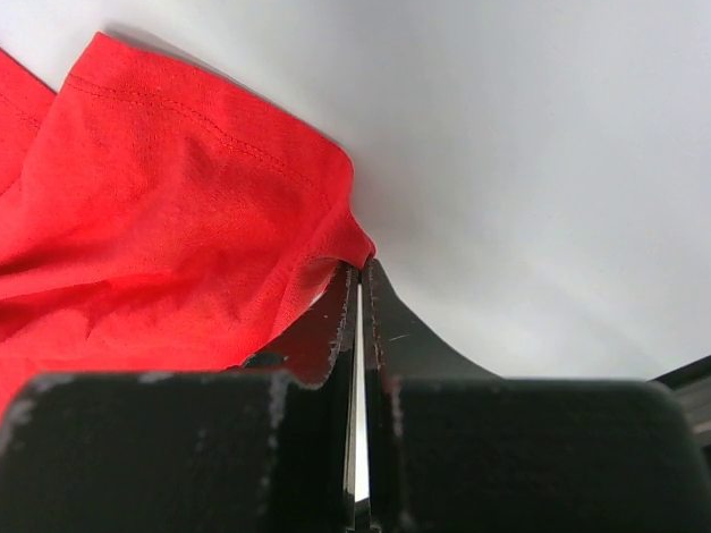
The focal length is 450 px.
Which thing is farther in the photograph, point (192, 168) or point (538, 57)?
point (192, 168)

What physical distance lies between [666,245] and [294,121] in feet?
0.422

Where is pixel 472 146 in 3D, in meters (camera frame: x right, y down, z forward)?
(0.035, -0.036, 0.134)

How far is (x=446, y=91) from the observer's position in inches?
5.07

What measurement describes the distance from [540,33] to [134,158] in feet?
0.455

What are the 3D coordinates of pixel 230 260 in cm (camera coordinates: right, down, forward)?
(-5.1, -0.3, 18.2)

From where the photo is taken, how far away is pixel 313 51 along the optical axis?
5.31 inches

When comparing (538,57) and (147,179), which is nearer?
(538,57)

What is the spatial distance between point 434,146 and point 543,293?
0.072m

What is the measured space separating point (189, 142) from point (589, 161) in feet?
0.427

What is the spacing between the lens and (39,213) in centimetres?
17.8

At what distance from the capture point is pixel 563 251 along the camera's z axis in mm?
153

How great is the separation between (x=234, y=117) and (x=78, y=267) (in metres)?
0.103

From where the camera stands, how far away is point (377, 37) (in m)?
0.128

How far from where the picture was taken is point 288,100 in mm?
144

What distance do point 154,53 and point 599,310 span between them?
0.181 m

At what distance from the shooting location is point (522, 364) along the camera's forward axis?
7.46 inches

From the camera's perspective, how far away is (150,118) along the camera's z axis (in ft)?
0.500

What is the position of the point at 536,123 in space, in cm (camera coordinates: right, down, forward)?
(5.2, -4.1, 12.6)

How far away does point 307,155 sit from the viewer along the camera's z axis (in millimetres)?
152
